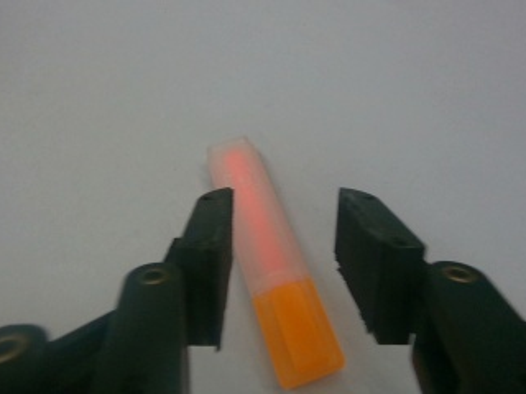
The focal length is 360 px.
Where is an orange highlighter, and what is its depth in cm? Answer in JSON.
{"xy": [306, 355], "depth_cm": 13.2}
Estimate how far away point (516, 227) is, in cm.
16.9
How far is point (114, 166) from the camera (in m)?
0.20
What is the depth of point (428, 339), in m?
0.07
